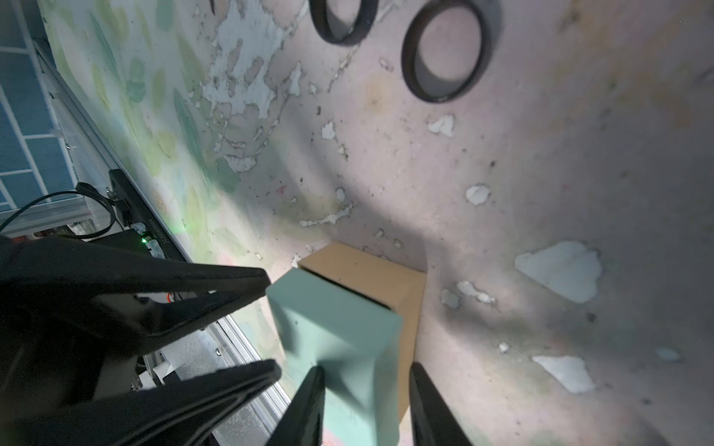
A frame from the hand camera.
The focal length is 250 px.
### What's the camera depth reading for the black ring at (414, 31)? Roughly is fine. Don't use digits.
Eight centimetres

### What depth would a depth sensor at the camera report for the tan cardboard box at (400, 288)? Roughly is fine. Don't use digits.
Ten centimetres

